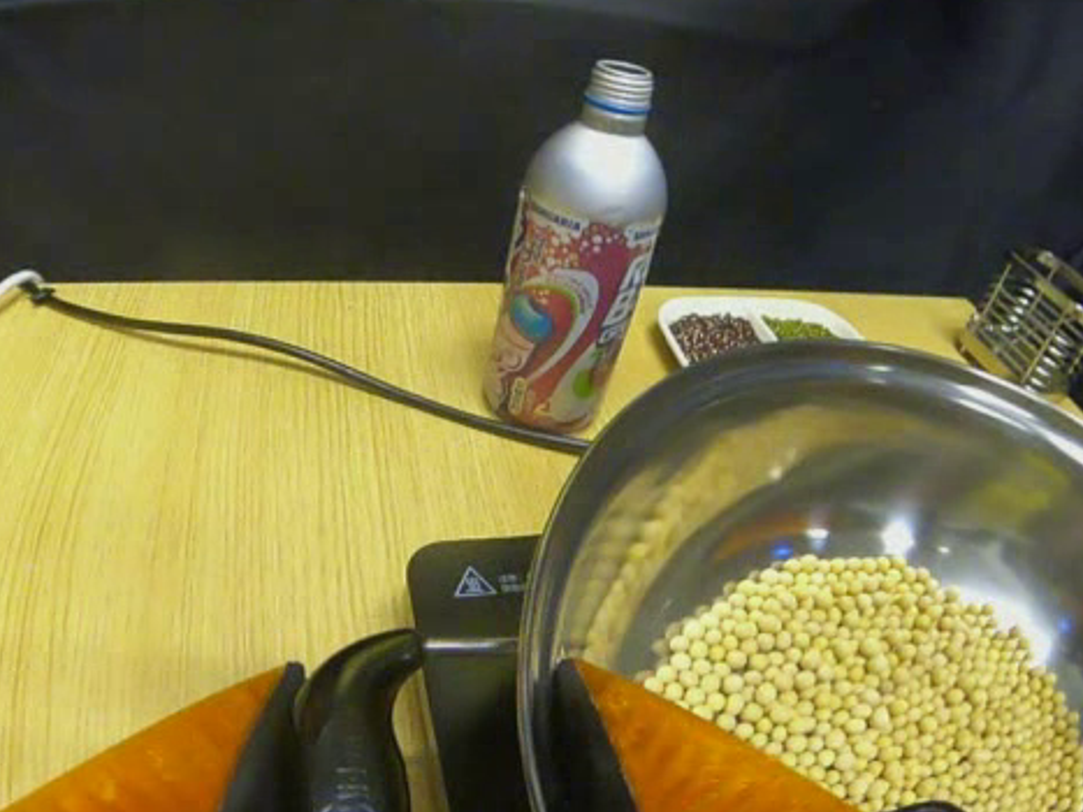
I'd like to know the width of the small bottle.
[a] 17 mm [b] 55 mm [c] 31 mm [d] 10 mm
b
